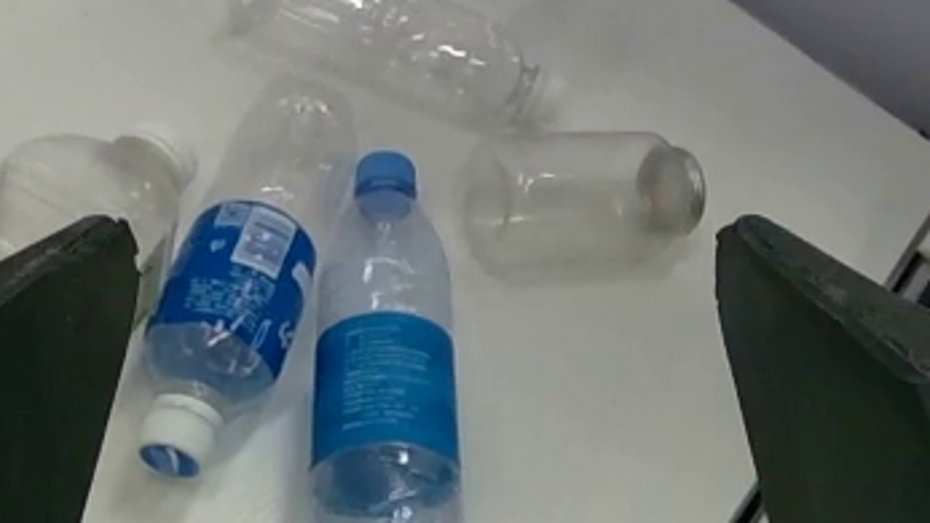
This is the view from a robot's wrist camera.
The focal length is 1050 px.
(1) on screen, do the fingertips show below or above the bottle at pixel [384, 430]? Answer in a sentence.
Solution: The fingertips appear above the bottle at pixel [384, 430] in the image.
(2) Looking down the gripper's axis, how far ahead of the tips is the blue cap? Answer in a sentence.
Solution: Along the gripper's pointing direction, the blue cap lies ahead of the fingertips by 9.3 inches.
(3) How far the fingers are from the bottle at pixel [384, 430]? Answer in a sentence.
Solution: From the fingertips, the distance to the bottle at pixel [384, 430] comes to 11.4 inches.
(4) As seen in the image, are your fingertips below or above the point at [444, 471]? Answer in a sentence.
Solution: In the image, the fingertips are above the point at [444, 471].
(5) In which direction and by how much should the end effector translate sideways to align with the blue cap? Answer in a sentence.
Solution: The arm's lateral step to align the jaws with the blue cap is 1.4 inches left.
